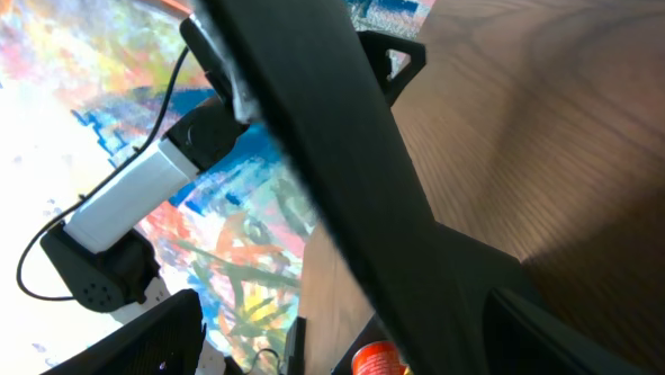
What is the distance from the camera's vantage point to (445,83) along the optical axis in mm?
579

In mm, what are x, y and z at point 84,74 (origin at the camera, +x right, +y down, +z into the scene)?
(-796, -362, 1167)

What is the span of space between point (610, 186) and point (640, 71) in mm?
87

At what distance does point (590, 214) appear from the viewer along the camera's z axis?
241 millimetres

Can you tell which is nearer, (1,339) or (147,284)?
(147,284)

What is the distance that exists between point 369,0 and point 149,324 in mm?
1155

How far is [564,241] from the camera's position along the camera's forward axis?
252mm

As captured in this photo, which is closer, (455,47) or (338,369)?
(338,369)

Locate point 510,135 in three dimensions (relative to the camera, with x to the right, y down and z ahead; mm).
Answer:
(178, -52, 361)

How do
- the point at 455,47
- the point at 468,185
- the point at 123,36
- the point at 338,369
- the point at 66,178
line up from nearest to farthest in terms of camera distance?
the point at 338,369 < the point at 468,185 < the point at 455,47 < the point at 123,36 < the point at 66,178

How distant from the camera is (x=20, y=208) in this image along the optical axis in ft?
4.550

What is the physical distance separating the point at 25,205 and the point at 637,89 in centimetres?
178.5

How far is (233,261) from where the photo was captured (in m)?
1.534

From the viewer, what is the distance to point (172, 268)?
154.9 cm

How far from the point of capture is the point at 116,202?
40.1cm

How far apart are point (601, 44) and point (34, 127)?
1565 millimetres

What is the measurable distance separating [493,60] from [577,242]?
0.299m

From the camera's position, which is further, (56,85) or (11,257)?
(11,257)

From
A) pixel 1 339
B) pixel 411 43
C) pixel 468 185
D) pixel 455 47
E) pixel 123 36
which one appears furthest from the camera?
pixel 1 339

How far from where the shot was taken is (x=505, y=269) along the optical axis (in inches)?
10.02

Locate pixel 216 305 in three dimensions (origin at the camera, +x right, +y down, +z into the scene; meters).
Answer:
(-0.521, 0.532, 1.655)

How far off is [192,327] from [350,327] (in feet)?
1.609

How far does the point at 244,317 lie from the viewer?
1.686 metres
